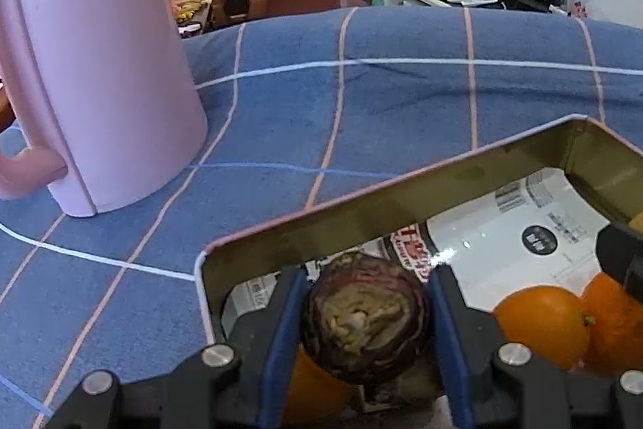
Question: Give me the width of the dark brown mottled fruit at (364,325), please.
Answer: approx. 3.4 cm

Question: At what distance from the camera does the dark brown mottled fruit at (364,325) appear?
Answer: approx. 9.8 cm

